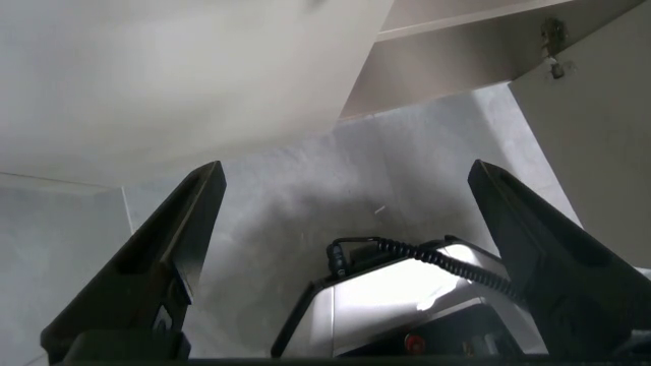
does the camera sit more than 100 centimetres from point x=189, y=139 no
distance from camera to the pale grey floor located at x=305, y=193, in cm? 72.9 centimetres
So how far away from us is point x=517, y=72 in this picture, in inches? 25.7 inches
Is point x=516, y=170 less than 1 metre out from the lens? yes
